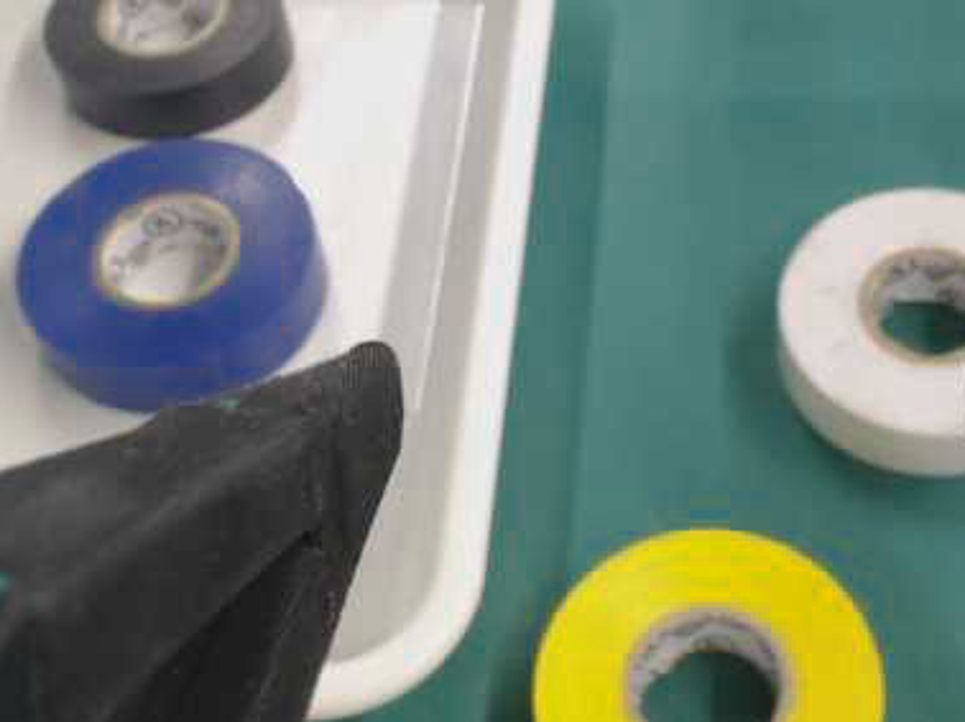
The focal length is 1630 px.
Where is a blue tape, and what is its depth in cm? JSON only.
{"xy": [169, 269], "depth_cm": 43.0}
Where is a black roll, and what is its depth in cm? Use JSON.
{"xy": [169, 39], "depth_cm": 47.5}
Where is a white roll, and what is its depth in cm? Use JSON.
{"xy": [884, 401], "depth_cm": 38.9}
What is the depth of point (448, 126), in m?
0.470
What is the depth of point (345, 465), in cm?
14.8
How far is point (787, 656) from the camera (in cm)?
35.1
